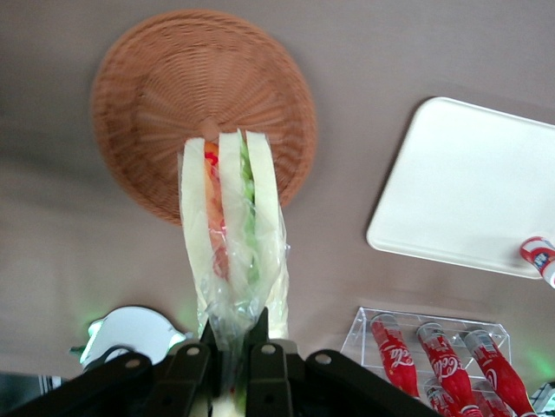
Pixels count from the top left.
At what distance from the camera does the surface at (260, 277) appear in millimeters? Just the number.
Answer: 144
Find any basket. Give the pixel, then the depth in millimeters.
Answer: (165, 95), 460 millimetres
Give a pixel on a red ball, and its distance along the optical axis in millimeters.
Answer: Red ball not found.
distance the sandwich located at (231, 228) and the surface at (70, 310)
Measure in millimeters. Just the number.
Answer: 667
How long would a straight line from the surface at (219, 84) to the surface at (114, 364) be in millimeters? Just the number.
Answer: 415
